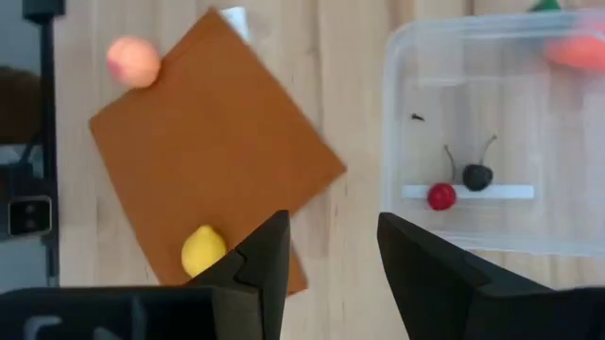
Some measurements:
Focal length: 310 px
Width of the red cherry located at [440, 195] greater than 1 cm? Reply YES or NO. YES.
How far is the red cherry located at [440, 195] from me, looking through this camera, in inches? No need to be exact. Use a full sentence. From the viewpoint of this photo, the red cherry located at [440, 195] is 11 in away.
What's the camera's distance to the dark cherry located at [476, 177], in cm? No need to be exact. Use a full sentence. The camera sees the dark cherry located at [476, 177] at a depth of 26 cm.
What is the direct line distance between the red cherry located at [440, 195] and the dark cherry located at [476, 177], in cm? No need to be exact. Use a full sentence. As the crow flies, the red cherry located at [440, 195] to the dark cherry located at [476, 177] is 3 cm.
